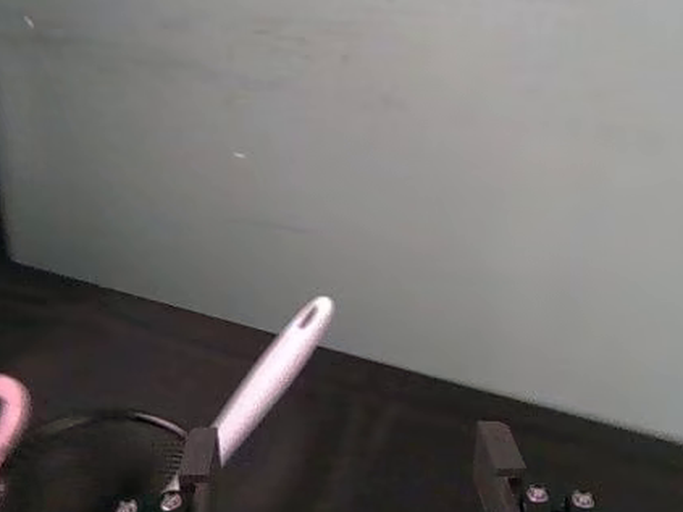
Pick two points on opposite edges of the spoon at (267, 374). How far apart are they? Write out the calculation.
Physical size: about 1.6 cm
Edges: (255, 365), (287, 389)
Size in pixels = sqrt((287 - 255)^2 + (389 - 365)^2) = 40 px
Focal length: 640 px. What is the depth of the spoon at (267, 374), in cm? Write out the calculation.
Depth = focal length * physical size / size in pixels = 640 * 1.6 / 40 = 25.6 cm
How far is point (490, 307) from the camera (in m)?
0.775
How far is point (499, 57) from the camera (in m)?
0.667
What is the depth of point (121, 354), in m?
0.490
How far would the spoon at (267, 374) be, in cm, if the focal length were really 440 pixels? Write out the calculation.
Depth = focal length * physical size / size in pixels = 440 * 1.6 / 40 = 17.6 cm
